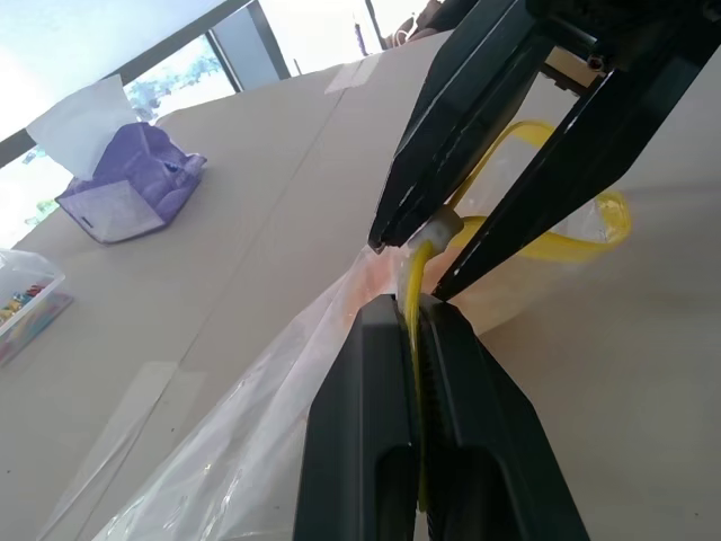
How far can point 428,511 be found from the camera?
69mm

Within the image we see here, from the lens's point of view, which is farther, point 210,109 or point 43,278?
point 210,109

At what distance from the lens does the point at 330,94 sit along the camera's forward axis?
541mm

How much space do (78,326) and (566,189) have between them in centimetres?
38.6

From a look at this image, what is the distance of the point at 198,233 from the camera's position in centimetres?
40.0

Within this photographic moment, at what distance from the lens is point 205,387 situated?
0.840ft

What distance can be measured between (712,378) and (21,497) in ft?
1.11

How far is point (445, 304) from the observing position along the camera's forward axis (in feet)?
0.27

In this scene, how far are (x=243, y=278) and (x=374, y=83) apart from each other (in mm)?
312

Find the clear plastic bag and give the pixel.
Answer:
(242, 445)

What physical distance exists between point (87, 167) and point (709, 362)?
475 millimetres

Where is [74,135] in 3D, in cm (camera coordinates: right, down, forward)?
(-25.8, -12.7, 40.6)

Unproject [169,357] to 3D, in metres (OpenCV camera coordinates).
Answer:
(-0.121, 0.055, 0.287)

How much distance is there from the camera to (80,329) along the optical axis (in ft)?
1.17

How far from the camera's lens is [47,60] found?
2.422 ft

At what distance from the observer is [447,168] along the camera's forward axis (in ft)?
0.29

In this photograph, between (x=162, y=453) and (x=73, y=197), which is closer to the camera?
(x=162, y=453)

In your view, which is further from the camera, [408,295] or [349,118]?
[349,118]
